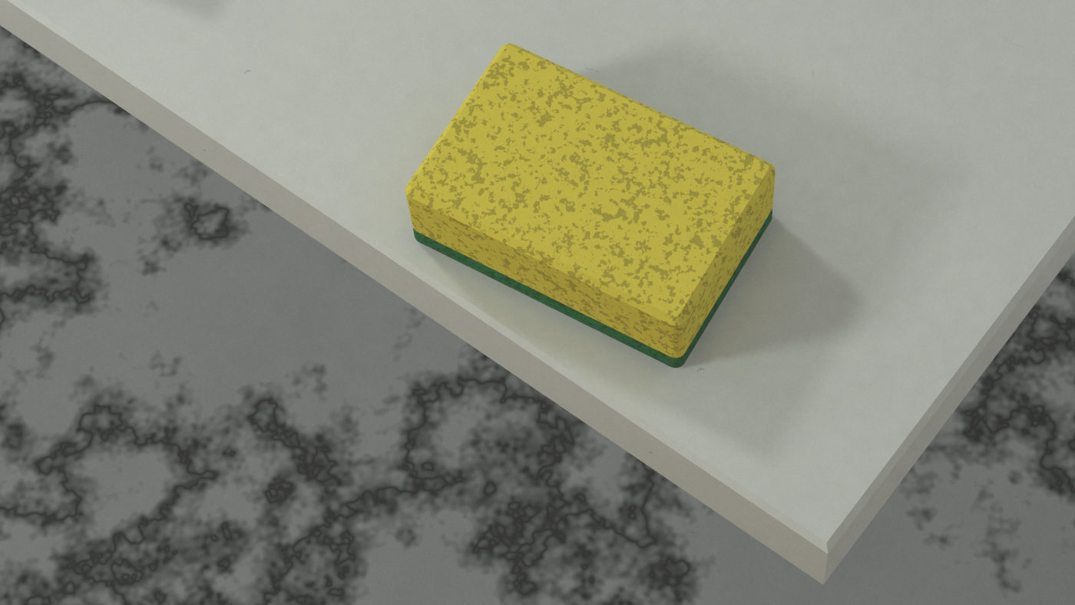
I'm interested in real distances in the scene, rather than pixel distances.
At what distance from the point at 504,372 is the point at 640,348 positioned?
33.72 inches

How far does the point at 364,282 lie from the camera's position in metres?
1.630

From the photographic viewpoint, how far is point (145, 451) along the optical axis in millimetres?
1581

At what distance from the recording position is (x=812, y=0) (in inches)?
31.44

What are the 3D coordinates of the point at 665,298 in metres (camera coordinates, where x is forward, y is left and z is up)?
(0.715, -0.038, 0.001)

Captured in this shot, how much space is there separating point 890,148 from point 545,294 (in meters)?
0.123

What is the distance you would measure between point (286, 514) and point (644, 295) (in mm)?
873

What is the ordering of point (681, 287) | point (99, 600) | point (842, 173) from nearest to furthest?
point (681, 287)
point (842, 173)
point (99, 600)

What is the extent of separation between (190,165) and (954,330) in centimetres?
101.4

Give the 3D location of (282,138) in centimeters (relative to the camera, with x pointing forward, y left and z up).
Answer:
(78.5, 8.3, 5.3)

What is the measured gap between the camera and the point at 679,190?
0.732 metres

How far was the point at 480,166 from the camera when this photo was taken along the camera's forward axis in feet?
2.424

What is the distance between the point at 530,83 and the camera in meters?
0.752

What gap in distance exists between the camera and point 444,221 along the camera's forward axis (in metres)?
0.739

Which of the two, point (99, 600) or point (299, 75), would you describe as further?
point (99, 600)

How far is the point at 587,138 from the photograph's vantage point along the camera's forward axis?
2.433 ft
